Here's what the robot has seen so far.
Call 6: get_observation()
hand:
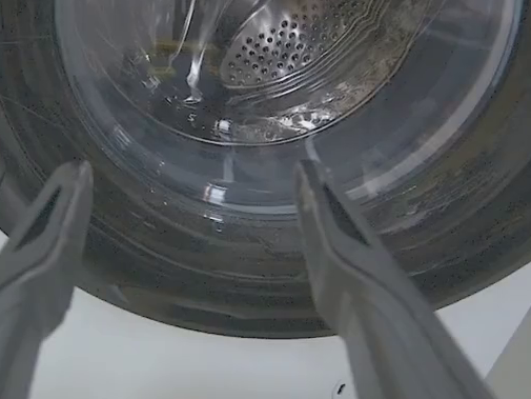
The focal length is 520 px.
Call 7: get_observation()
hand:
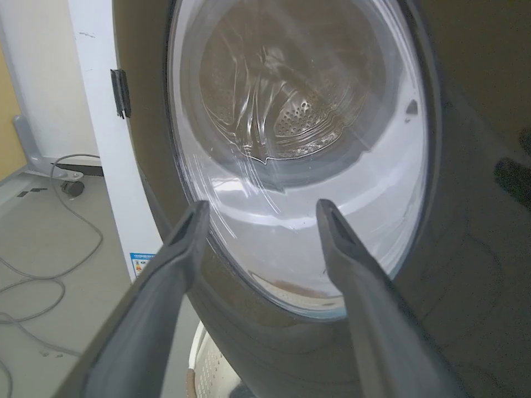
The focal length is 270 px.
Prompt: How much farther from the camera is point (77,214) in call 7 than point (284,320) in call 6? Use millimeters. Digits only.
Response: 411

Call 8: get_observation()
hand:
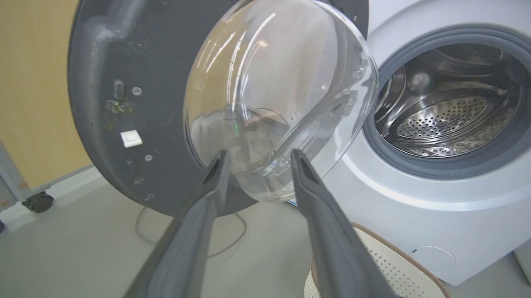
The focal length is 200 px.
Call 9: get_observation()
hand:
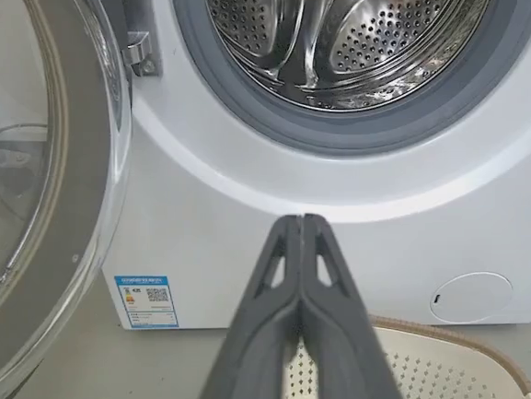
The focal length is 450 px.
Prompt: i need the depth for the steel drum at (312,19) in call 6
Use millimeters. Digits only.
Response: 391

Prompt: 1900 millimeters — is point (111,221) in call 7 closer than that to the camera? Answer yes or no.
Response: yes

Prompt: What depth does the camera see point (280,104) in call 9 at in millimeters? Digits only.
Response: 482

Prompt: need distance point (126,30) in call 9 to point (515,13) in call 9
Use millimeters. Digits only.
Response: 348

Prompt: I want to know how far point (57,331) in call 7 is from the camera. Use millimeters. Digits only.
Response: 547

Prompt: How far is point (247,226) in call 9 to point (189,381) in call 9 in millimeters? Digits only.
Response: 251

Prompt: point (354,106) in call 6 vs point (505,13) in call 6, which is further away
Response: point (354,106) in call 6

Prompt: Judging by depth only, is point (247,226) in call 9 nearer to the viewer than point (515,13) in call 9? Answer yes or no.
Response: no

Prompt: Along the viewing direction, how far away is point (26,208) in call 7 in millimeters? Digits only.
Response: 853

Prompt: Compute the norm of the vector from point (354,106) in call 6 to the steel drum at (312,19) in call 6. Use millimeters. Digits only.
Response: 82

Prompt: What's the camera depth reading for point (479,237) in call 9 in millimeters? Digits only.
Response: 534

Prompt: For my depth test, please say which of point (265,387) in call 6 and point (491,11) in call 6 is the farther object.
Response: point (265,387) in call 6

